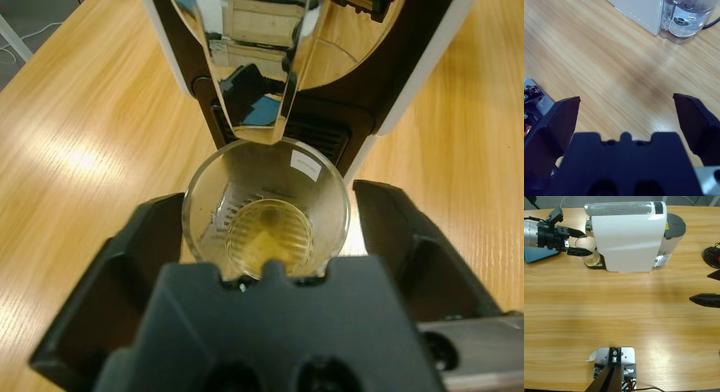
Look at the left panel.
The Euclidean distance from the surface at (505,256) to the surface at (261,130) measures 0.24 metres.
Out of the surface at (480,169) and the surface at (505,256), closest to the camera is the surface at (505,256).
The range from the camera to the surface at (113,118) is 0.26 metres.
